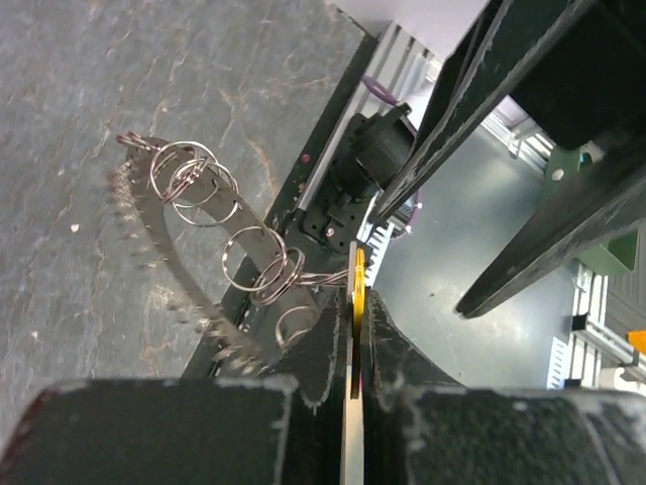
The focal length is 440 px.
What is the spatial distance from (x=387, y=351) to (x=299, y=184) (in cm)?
46.6

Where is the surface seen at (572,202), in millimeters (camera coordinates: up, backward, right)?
(13, -130, 79)

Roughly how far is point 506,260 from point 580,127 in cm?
5.7

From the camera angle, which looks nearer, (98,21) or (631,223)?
(631,223)

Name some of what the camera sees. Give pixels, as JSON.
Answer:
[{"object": "keyring", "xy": [205, 203]}, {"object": "yellow key", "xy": [359, 273]}]

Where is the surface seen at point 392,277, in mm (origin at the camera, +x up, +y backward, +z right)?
(-46, -565, 91)

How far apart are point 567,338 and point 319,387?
75.3 centimetres

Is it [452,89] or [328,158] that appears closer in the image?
[452,89]

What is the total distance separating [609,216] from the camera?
11.1 centimetres

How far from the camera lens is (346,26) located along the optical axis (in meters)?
0.65

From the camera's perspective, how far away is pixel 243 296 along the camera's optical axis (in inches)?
18.73

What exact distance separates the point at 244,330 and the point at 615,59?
409 millimetres

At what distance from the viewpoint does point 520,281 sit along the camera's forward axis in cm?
12.6

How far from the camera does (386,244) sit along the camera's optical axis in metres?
0.57

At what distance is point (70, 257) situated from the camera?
1.361 ft

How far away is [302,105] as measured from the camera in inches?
22.64

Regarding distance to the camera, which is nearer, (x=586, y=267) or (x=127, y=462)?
(x=127, y=462)

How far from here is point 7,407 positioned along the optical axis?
36.8 centimetres
